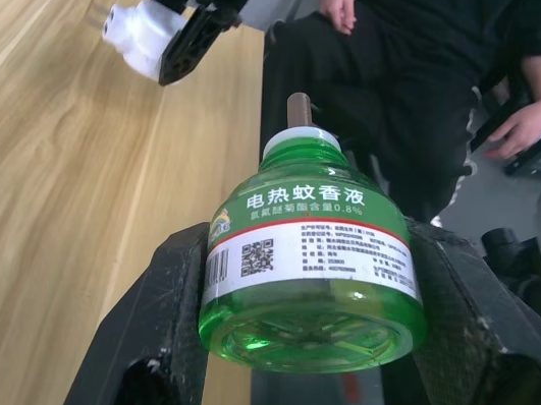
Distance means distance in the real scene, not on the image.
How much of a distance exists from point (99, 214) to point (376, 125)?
28.92 inches

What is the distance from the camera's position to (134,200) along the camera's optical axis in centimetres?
31.1

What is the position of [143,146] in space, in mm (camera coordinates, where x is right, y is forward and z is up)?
(-110, 346, 49)

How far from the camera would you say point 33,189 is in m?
0.29

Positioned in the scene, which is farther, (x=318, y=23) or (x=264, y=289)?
(x=318, y=23)

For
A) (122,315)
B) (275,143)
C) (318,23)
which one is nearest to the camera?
(122,315)

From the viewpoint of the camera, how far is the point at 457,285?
0.211 ft

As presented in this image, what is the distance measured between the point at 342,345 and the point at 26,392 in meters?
0.22

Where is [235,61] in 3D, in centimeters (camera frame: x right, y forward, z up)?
(-4.2, 47.6, 16.9)

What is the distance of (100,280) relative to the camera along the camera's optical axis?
26.5cm

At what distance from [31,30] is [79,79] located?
81 millimetres

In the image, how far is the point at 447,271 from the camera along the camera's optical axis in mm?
67

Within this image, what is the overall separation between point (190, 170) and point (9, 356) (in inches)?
7.37

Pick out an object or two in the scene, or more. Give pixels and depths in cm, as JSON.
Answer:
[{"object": "heater", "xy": [137, 33], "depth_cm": 29.4}, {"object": "bottle", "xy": [311, 262], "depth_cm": 6.4}]

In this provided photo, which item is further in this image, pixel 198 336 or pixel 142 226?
pixel 142 226

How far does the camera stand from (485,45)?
0.92 m

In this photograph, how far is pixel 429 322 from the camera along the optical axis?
7.2 cm

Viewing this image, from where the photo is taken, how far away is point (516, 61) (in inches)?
36.77
